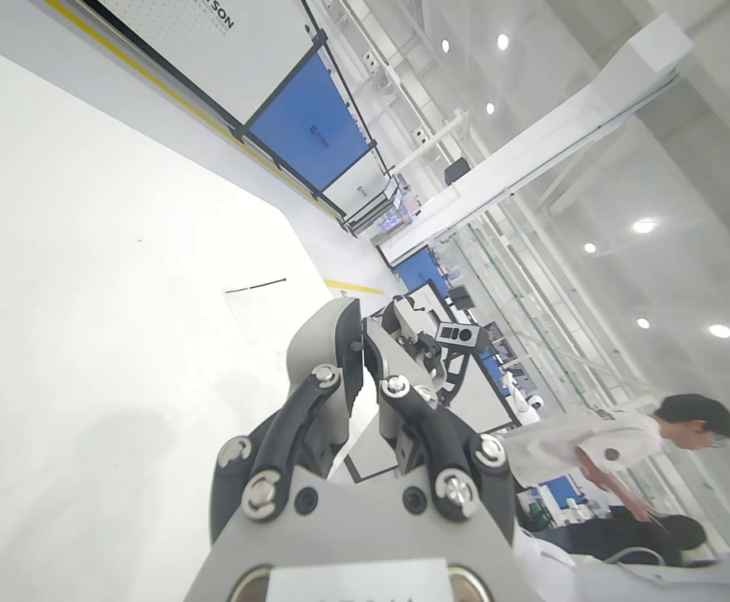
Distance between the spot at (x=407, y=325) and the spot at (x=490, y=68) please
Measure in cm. Approx. 504.2 cm.
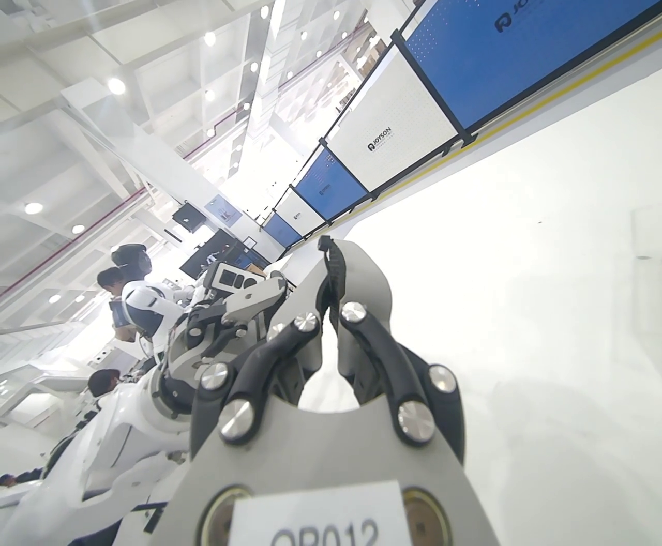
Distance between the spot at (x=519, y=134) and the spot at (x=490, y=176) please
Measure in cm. Approx. 168.7 cm.
